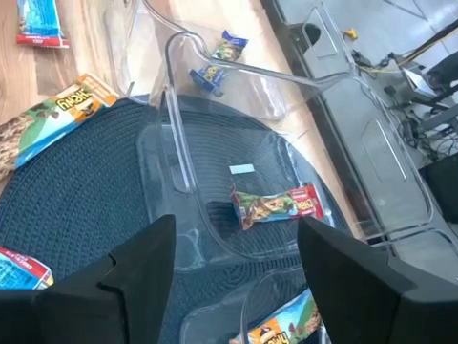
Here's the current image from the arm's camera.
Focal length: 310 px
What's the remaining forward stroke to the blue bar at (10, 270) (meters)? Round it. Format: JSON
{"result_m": 0.06}
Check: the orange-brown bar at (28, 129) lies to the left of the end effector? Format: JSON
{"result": true}
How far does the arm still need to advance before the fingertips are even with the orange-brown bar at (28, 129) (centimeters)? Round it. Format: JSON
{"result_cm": 13}
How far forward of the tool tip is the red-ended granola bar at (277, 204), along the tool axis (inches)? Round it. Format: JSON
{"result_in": 7}
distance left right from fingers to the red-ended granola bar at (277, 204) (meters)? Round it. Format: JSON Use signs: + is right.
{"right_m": 0.06}
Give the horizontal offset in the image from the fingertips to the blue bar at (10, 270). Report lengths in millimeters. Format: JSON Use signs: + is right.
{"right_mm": -133}
